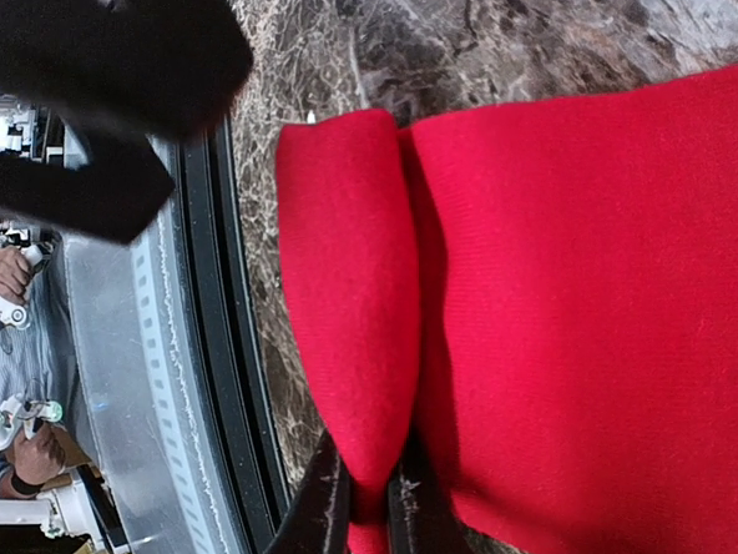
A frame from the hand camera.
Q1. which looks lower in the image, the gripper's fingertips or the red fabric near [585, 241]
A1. the gripper's fingertips

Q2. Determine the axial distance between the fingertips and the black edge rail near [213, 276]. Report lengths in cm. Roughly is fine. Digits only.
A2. 8

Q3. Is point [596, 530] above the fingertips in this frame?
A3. no

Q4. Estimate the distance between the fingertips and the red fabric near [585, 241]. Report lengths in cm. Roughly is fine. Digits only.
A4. 5

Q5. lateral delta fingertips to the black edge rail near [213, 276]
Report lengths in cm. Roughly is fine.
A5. 6 left

